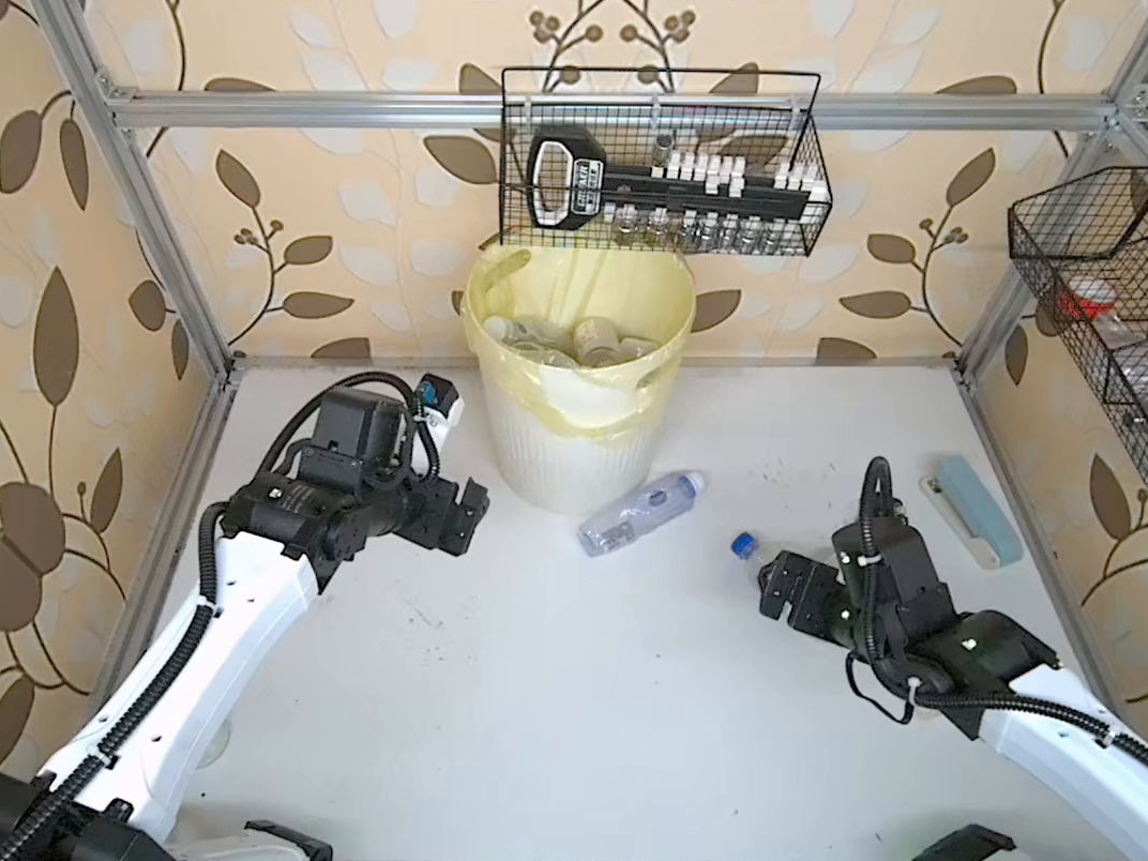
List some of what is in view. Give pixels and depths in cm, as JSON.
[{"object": "yellow bin liner bag", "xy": [587, 343], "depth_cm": 98.7}, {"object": "white ribbed trash bin", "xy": [569, 443], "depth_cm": 89.5}]
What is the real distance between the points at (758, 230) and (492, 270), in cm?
31.1
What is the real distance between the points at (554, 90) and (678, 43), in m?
0.15
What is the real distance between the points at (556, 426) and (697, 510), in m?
0.27
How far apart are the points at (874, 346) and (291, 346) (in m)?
0.92
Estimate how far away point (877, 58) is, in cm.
89.7
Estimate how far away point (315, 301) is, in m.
1.17
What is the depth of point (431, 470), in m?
0.67
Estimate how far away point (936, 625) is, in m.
0.61
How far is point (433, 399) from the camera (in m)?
0.69
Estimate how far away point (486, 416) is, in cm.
100.1
